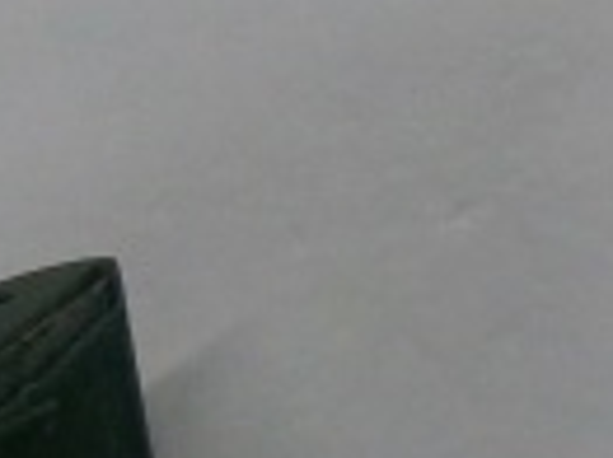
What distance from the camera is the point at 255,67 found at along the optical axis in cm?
12.2

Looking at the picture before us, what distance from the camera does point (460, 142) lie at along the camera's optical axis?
0.367ft

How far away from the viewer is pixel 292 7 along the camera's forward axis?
0.410 ft

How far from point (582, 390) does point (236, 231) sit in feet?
0.13

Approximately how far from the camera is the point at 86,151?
121 mm

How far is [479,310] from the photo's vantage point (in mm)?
102

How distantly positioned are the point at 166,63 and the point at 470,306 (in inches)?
1.82

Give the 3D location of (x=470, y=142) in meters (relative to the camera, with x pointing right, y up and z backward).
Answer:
(0.018, 0.010, -0.112)

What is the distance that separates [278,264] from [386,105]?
0.02 m

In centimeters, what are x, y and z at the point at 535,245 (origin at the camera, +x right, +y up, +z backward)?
(2.4, -0.2, -10.4)

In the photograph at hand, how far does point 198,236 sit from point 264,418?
22mm

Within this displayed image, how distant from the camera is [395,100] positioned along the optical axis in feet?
0.38

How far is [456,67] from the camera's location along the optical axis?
4.59 inches

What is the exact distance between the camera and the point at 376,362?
10.2 centimetres

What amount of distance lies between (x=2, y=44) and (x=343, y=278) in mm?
51

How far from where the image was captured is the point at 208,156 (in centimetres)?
11.8

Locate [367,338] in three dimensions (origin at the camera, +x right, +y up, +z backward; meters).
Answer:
(0.006, -0.011, -0.104)

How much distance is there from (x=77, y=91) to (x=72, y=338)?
52 millimetres
